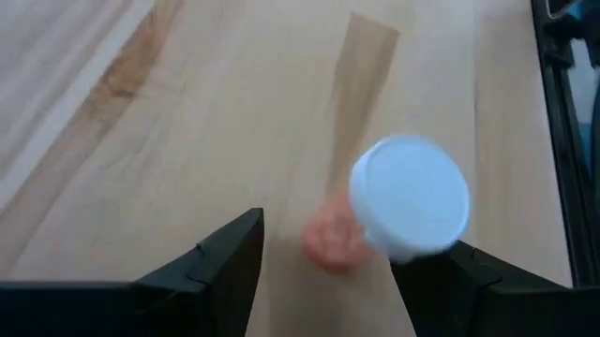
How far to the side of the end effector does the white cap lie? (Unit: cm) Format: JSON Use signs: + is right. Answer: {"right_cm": 1.2}
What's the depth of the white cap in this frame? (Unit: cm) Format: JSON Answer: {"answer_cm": 6.0}
